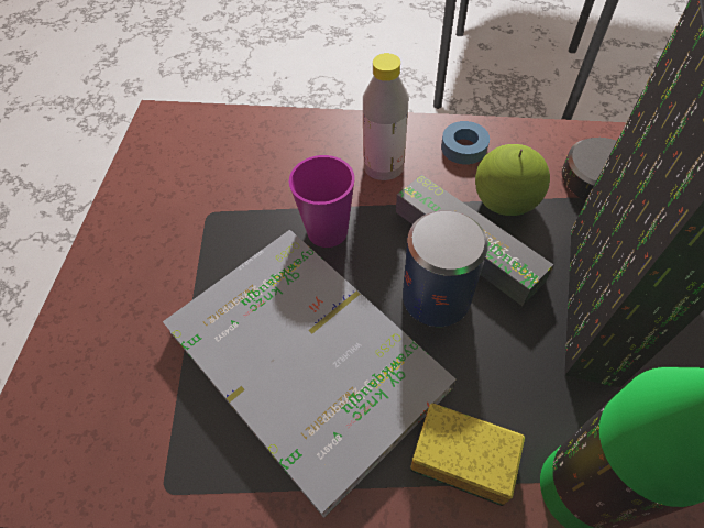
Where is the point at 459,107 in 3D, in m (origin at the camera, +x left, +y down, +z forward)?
(-0.333, -0.486, 1.662)

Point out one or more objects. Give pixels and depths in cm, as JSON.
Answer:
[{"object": "box", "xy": [504, 251], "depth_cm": 57.5}, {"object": "bottle", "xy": [385, 119], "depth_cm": 59.9}, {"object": "can", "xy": [442, 266], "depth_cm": 47.7}]

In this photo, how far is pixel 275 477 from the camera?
1.600 ft

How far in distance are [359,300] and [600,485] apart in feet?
0.905

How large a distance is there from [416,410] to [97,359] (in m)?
0.333

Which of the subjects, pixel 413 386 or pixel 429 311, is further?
pixel 429 311

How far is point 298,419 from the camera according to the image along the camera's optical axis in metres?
0.492

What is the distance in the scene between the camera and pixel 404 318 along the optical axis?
0.573 m

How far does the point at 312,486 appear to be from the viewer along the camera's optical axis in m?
0.459

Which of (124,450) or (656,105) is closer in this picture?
(656,105)

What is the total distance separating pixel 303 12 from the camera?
197.0 centimetres

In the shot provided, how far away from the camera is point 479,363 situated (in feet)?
1.779

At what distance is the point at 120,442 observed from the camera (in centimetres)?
51.0

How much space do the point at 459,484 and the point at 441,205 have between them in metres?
0.299

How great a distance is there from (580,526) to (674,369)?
0.622 ft

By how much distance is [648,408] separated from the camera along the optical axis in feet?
1.007

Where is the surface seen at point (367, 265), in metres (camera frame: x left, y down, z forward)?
(-0.018, 0.002, 0.612)
